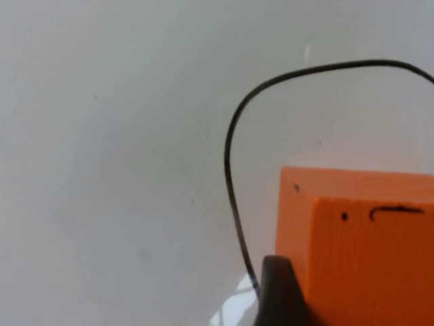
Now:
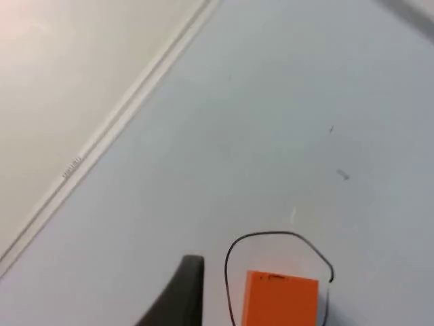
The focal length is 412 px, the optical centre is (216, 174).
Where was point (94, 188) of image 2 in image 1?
out of view
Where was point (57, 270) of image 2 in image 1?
out of view
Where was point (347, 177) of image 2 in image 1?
out of view
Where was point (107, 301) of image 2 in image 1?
out of view
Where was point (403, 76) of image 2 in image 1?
out of view
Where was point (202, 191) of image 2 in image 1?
out of view
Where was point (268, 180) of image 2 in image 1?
out of view
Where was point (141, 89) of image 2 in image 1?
out of view
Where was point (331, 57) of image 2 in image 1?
out of view
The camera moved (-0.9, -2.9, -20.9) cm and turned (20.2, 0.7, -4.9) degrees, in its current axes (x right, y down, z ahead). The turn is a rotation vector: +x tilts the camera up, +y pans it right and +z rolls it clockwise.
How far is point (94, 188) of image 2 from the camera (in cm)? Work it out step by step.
Match in image 1: out of view, so can't triangulate
Estimated depth ≈ 36.5 cm
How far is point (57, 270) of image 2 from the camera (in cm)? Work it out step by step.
Match in image 1: out of view, so can't triangulate
Estimated depth ≈ 35.6 cm
